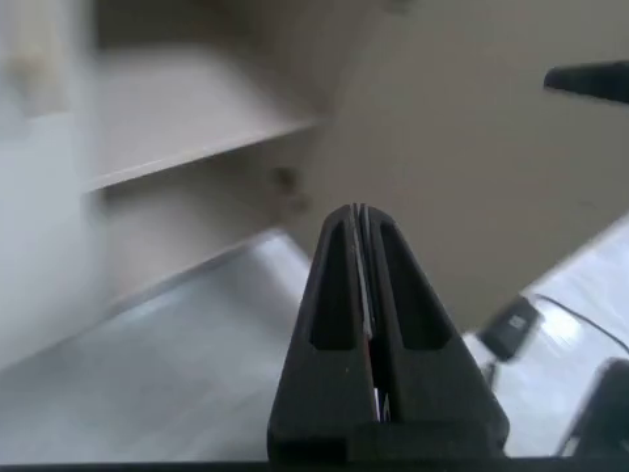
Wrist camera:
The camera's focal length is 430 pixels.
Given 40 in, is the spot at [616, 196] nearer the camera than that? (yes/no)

Yes

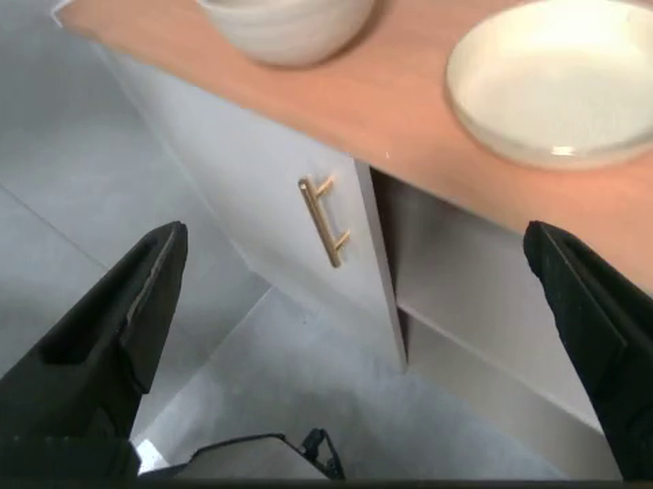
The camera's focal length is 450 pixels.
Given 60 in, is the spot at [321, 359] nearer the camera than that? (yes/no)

Yes

